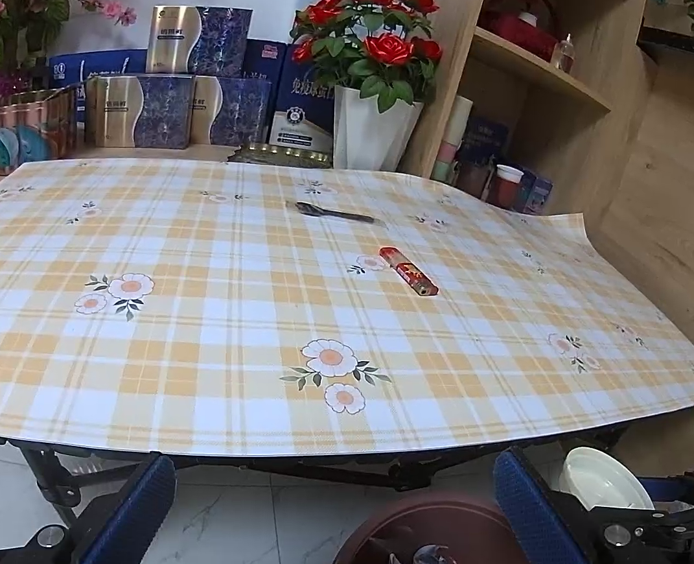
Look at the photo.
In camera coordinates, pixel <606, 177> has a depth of 83 cm.
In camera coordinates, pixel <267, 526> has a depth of 59 cm.
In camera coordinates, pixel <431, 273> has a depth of 44 cm.
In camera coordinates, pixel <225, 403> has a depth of 22 cm.
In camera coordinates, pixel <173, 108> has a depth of 74 cm.
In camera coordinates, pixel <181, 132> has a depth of 77 cm.
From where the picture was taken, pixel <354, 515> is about 66 cm away.
